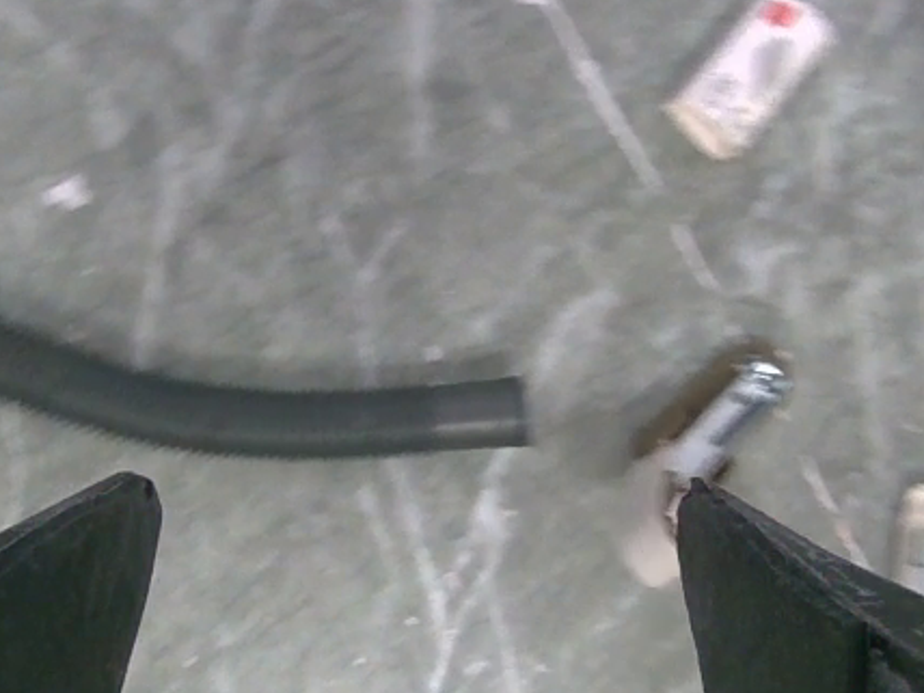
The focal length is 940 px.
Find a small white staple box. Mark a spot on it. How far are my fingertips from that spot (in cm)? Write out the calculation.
Where the fingertips would meet: at (412, 493), depth ≈ 14.9 cm
Small white staple box: at (780, 37), depth ≈ 32.2 cm
Forward = object depth − fingertip depth = 32.2 − 14.9 = 17.3 cm
Right of the fingertips ≈ 12.1 cm
Down from the fingertips ≈ -13.8 cm
Distance = √(forward² + right² + down²) = √(17.3² + 12.1² + (-13.8)²) = 25.2 cm
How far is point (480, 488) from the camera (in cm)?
33.6
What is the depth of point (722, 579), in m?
0.124
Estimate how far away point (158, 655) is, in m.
0.325
